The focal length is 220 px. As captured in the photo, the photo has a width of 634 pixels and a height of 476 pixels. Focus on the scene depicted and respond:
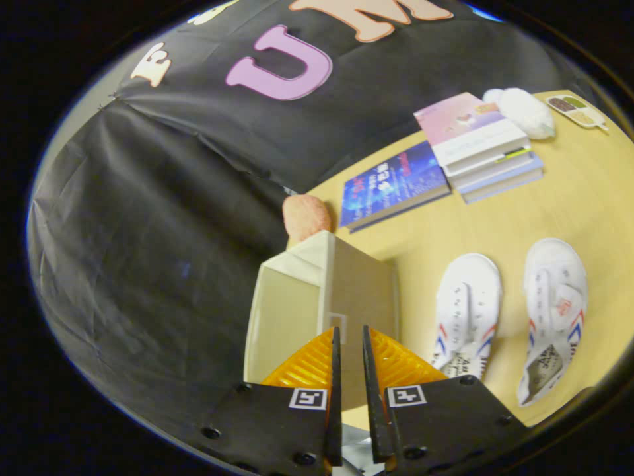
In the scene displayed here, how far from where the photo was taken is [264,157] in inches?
32.05

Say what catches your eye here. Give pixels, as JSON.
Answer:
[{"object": "yellow wooden table", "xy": [609, 198]}]

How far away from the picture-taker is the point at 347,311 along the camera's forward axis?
0.802ft

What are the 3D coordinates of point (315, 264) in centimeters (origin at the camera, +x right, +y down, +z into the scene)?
(-0.4, 5.2, 37.5)

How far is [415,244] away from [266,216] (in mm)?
670

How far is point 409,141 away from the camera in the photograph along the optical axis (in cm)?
51.8

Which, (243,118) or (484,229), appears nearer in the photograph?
(484,229)

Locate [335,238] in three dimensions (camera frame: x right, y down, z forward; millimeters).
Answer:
(23, 0, 277)

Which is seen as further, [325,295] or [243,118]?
[243,118]

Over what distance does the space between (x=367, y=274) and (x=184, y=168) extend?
82.0cm

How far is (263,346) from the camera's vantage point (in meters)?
0.334

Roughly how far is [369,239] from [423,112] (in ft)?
1.226

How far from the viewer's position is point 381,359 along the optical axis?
88mm

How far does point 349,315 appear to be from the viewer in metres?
0.245

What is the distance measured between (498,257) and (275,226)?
0.811 m

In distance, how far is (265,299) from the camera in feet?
1.261

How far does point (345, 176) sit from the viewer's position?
694 mm
